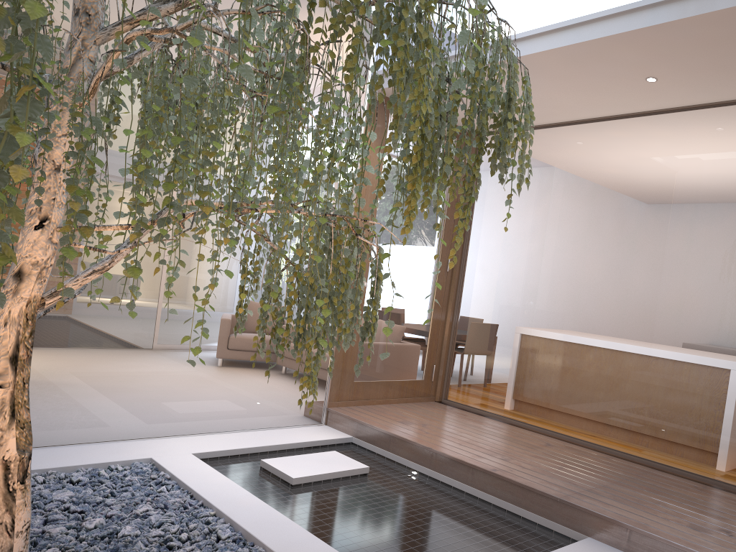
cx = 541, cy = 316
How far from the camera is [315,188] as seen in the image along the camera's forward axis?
1.27 metres

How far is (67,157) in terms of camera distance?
103cm

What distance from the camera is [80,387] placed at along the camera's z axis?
348 centimetres

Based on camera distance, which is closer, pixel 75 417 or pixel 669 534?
pixel 669 534

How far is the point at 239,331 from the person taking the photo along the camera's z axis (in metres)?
2.52

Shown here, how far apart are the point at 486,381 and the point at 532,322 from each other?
2.32 feet

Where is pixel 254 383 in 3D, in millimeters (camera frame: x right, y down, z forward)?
(-1984, 467, 4239)

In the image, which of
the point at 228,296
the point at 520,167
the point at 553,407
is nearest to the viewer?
the point at 520,167

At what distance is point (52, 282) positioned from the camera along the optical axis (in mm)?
3324

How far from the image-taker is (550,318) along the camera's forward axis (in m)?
4.78

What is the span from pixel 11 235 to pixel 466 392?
11.8 ft

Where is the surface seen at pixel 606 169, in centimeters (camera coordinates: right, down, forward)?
(50, -111, 454)

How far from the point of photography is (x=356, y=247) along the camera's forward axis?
84.0 inches

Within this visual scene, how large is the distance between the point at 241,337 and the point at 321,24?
2.27 m

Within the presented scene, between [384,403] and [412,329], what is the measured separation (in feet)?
2.18

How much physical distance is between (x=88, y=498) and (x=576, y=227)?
11.1ft

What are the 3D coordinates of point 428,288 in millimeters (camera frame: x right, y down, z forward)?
(-971, -248, 5304)

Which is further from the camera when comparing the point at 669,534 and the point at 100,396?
the point at 100,396

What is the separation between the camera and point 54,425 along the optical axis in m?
3.41

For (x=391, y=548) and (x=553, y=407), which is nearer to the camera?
(x=391, y=548)

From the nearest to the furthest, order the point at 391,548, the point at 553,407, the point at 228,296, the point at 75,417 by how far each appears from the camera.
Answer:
the point at 391,548 → the point at 75,417 → the point at 228,296 → the point at 553,407

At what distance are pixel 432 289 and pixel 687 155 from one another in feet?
8.03

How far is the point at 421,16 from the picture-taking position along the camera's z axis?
1349 mm
